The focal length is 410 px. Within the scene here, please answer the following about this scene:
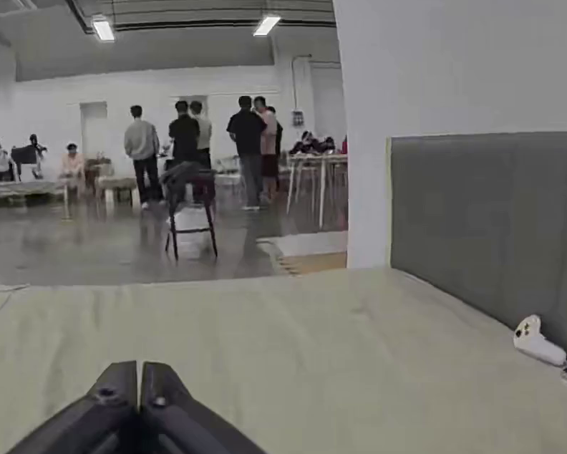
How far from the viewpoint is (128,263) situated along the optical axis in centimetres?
314.2

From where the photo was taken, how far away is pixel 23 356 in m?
0.599

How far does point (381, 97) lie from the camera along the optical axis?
1.364 m

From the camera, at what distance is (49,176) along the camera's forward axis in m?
6.453

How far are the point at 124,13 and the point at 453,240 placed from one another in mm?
8273

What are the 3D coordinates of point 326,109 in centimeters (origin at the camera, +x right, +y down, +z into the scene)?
(91.6, -226.8, 790.5)

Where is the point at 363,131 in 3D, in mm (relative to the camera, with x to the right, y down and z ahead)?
(316, -352, 1535)

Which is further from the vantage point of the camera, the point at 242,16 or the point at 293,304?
the point at 242,16

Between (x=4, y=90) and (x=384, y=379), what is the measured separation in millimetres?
8240

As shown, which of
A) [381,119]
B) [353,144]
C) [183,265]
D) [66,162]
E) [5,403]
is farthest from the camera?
[66,162]

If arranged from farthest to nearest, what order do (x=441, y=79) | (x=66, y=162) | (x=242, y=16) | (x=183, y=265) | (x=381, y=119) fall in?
(x=242, y=16) → (x=66, y=162) → (x=183, y=265) → (x=381, y=119) → (x=441, y=79)

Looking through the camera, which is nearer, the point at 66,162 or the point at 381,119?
the point at 381,119

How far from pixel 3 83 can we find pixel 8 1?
8.552 ft

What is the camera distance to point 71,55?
6.556 meters

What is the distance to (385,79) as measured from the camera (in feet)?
4.320

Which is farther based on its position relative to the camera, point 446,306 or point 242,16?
point 242,16

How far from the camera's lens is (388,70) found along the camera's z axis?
1.292m

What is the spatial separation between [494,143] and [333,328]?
1.674 ft

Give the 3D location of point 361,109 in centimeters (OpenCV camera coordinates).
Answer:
(31.5, -43.4, 152.3)

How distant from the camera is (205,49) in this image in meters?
7.334

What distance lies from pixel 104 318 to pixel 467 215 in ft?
2.795

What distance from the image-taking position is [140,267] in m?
3.057

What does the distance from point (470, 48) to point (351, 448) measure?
2.902 feet
